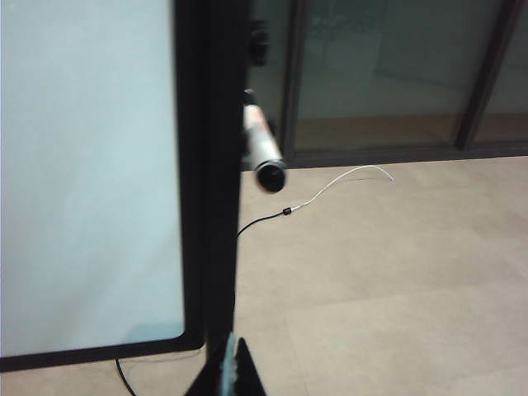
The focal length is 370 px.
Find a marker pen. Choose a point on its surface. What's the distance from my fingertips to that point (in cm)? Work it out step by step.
Where the fingertips would meet: at (233, 342), depth ≈ 9.6 cm
Marker pen: at (261, 152), depth ≈ 18.9 cm
Forward = object depth - fingertip depth = 18.9 - 9.6 = 9.3 cm
Right of the fingertips ≈ 0.5 cm
Down from the fingertips ≈ -6.0 cm
Total distance = √(forward² + right² + down²) = √(9.3² + 0.5² + (-6.0)²) = 11.1 cm
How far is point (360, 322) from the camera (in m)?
1.21
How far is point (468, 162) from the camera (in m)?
2.26
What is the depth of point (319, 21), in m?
1.67
